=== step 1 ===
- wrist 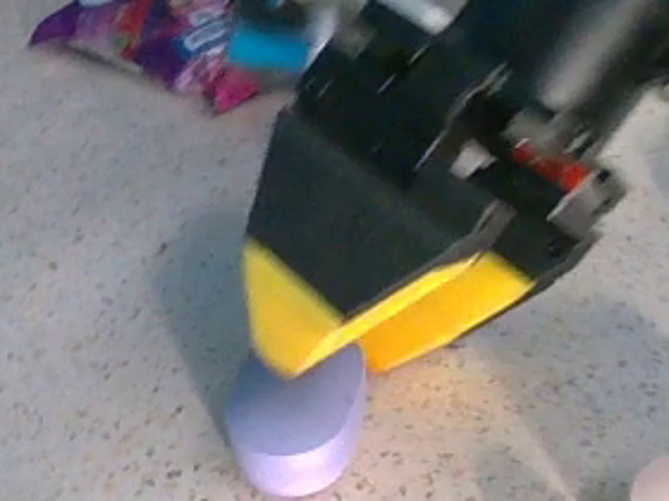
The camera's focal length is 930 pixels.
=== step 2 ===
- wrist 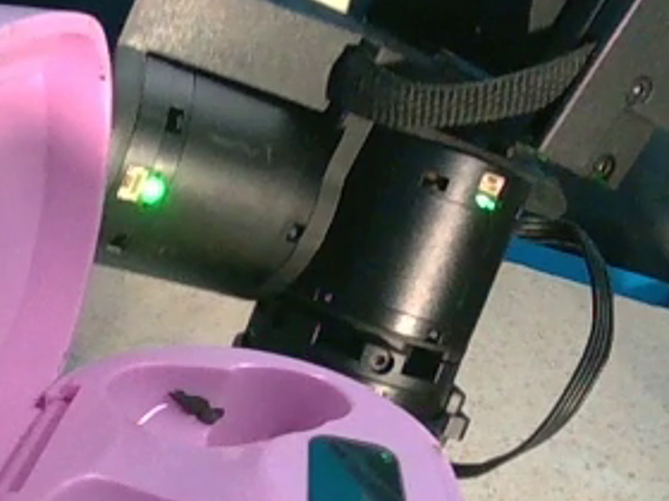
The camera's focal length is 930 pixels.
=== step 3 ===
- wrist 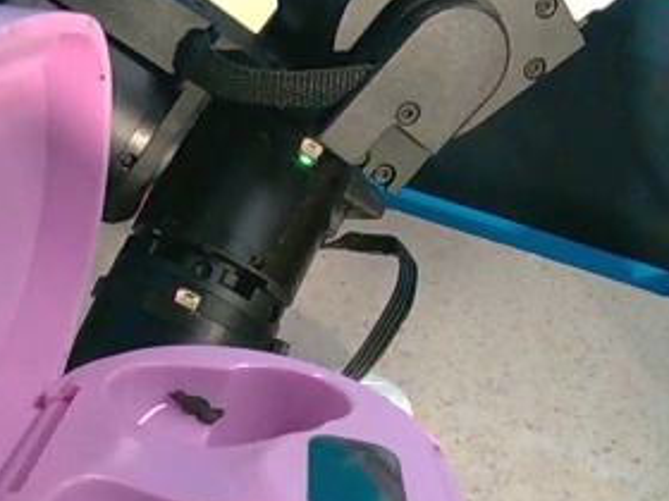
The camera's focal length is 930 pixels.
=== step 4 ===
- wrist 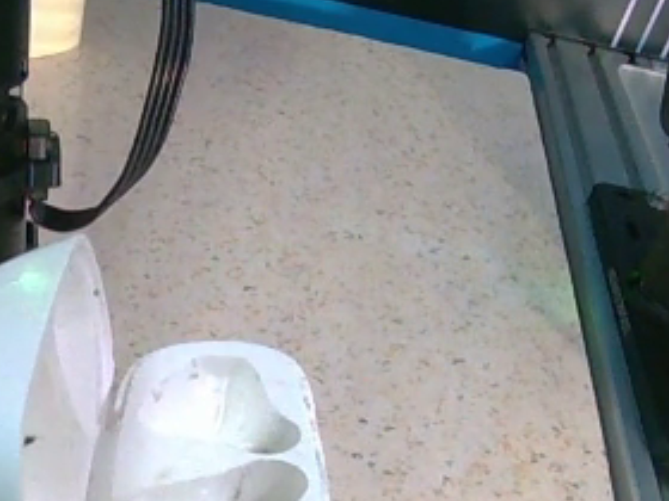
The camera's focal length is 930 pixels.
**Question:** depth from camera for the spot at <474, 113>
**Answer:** 58.2 cm

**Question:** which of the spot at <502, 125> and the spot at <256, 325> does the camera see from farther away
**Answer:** the spot at <502, 125>

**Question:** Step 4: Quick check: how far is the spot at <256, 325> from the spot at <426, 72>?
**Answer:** 28.7 cm

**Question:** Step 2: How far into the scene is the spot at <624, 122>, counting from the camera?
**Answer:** 20.8 cm

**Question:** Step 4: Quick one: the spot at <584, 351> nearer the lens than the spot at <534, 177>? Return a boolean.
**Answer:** true

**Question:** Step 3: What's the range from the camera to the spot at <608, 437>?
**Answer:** 51.7 cm

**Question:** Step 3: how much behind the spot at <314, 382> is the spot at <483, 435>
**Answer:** 39.1 cm

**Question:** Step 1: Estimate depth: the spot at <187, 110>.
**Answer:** 47.9 cm

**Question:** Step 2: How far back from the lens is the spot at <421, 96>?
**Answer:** 19.3 cm

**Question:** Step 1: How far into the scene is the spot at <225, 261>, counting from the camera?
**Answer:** 38.3 cm

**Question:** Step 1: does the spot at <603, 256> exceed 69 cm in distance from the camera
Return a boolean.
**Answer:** false

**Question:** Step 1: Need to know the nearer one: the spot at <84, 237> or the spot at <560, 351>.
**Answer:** the spot at <560, 351>

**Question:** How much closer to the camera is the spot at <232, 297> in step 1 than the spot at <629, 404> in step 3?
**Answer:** 18.9 cm

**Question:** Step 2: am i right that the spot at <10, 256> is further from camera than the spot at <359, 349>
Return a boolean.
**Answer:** false

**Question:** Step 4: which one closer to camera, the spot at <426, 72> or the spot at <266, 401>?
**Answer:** the spot at <266, 401>

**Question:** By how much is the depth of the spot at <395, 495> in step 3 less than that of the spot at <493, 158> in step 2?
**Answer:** 13.7 cm

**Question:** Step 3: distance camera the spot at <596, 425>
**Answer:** 52.4 cm

